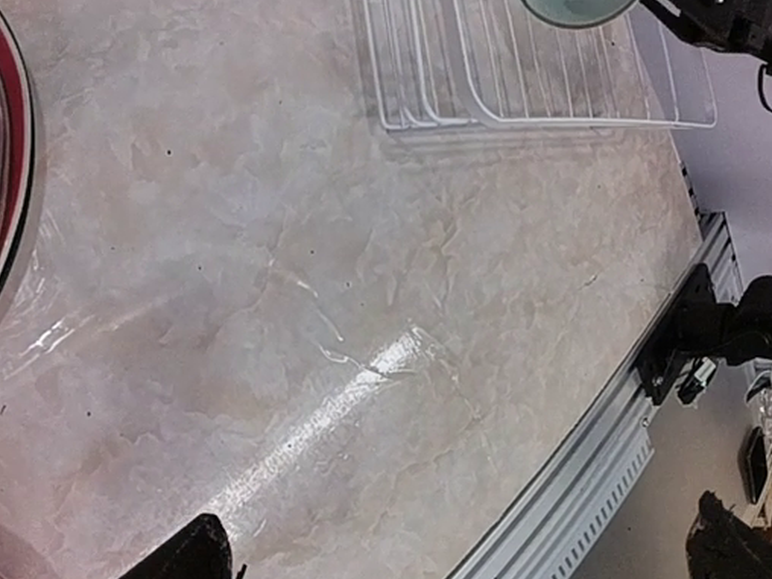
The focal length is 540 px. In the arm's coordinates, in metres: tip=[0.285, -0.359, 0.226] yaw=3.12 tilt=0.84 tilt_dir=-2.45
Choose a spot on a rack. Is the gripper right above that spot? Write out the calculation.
Rack: pixel (461, 56)
Spot straight below the gripper: (194, 396)
Gap right in the picture ≈ 0.187 m
Gap up in the picture ≈ 0.236 m
Picture right, in the arm's axes = (cos(yaw), sin(yaw)) = (cos(3.12), sin(3.12)) = (-1.000, 0.022)
Picture up, in the arm's axes = (-sin(yaw), cos(yaw)) = (-0.022, -1.000)
Move = gap right · picture right + gap up · picture up = 0.187 · (-1.000, 0.022) + 0.236 · (-0.022, -1.000) = (-0.192, -0.232) m
Goal = tip + move = (0.285, -0.359) + (-0.192, -0.232) = (0.093, -0.591) m
Distance to move = √((-0.192)² + (-0.232)²) = 0.301 m
Lined up (within 0.02 m)? 0.301 ≥ 0.02, so no
